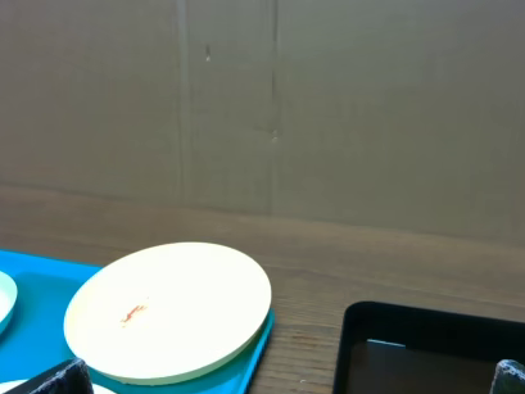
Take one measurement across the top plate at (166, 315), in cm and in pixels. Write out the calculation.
Real size ≈ 18.1 cm
Opposite edges: (66, 336), (270, 291)
Size in the image = √((270 − 66)² + (336 − 291)²) = 209 px
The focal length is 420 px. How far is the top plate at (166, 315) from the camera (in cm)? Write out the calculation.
Distance from the camera = focal length × real size ÷ size in the image = 420 × 18.1 ÷ 209 = 36.4 cm
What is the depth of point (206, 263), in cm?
45.8
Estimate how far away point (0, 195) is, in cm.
70.6
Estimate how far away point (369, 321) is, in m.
0.380
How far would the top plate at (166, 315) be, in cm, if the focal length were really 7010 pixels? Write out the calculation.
Distance from the camera = focal length × real size ÷ size in the image = 7010 × 18.1 ÷ 209 = 607.1 cm
